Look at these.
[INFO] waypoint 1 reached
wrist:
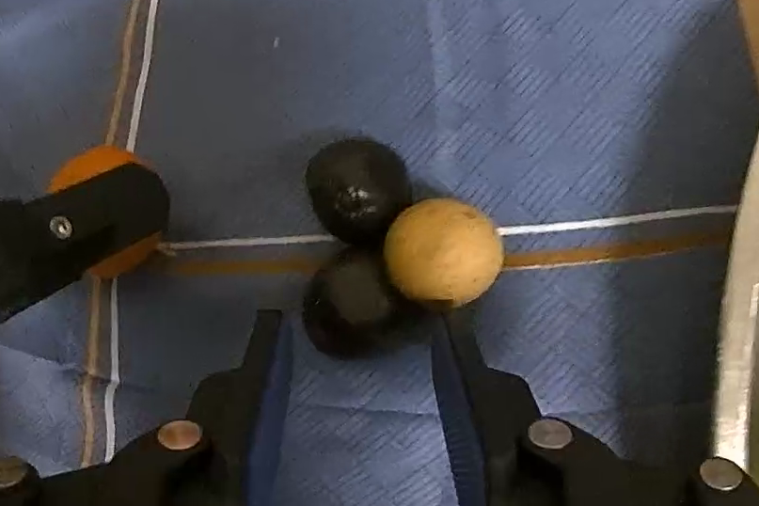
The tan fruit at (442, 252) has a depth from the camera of 12.3 centimeters.
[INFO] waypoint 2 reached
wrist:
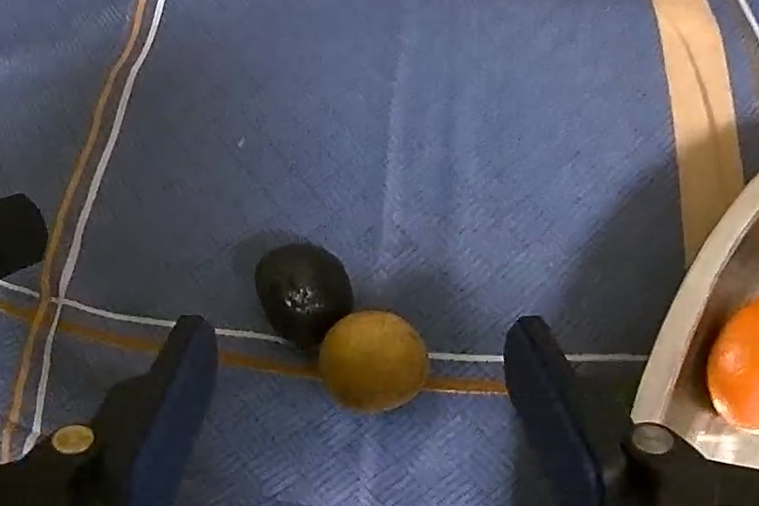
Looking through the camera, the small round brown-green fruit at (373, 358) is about 13.1 centimeters away.
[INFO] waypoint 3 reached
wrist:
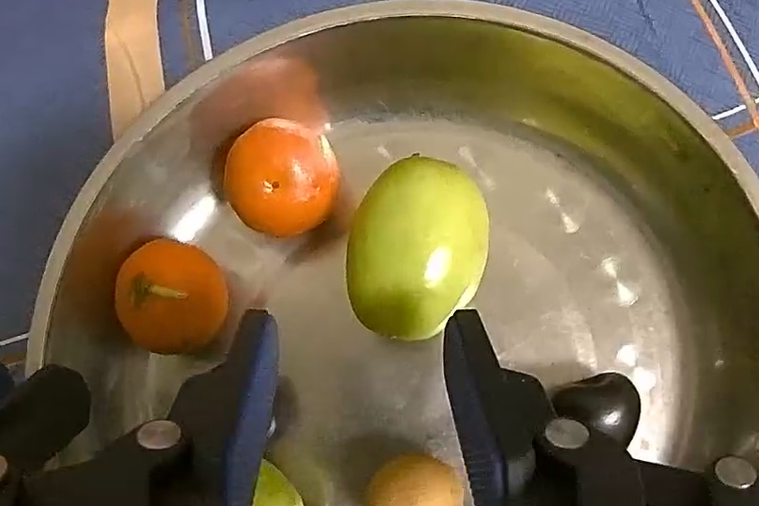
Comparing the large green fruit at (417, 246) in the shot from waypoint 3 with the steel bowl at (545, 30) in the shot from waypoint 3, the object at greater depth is the steel bowl.
